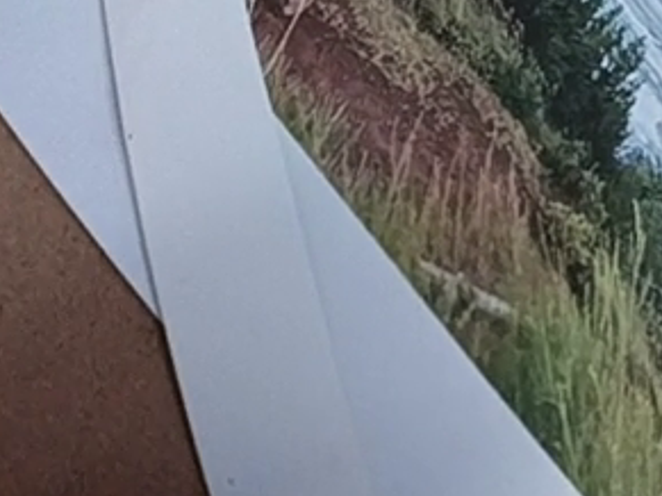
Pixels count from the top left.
is pixel (569,394) behind pixel (158,349) depth-wise
Return a boolean. Answer: True
is pixel (624,312) behind pixel (58,185) depth-wise
Return a boolean. Answer: True
Looking at this photo, what's the depth of pixel (410,376)? (in millimeters) Roughly is fine. Answer: 129 mm.
what depth is pixel (32,210) at
(in millimeters) Roughly is fine. Answer: 114 mm.
Give the depth of pixel (467,485) relative to the camera. (in millimeters) Roughly is fine. Answer: 127 mm.
What is the direct line distance between pixel (624,312) and pixel (158,349)? (in millimeters) Roughly is fine. Answer: 92 mm.
Between pixel (410,376) and pixel (467,485), what's the distance? (in millimeters) Roughly is fine. Answer: 21 mm.
